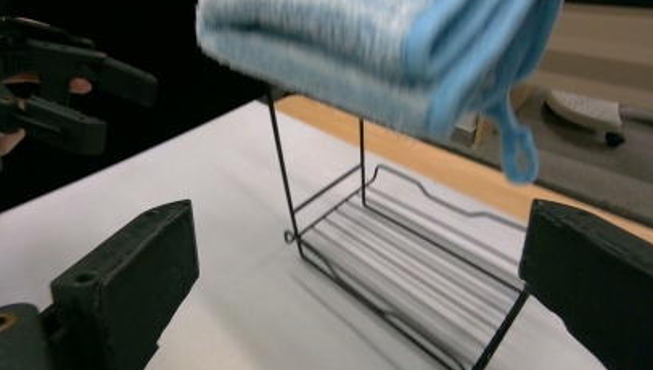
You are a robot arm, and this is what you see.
Question: If I drew a straight line from pixel 76,140 to pixel 295,279, how long would it be in cm? No need to be exact. Number only.
Answer: 23

Question: If I drew a straight line from pixel 620,192 to pixel 301,275, how long would it be in cm? No need to be exact. Number only.
Answer: 142

Question: If I drew a straight line from pixel 87,63 to pixel 562,248, how long would it be in cm? No need to be exact. Number only.
Answer: 32

Question: Which is closer to the camera if you compare pixel 620,192 and pixel 562,248?
Answer: pixel 562,248

Question: How much further away from here is pixel 295,279 than pixel 87,63 in cm? No need to be exact. Number only.
Answer: 9

Question: Tell me the distance from the camera to pixel 427,365. (in cm) No need to be exact. Number only.
Answer: 28

Question: In terms of depth, which comes first from the camera: pixel 301,275 or pixel 76,140?
Answer: pixel 76,140

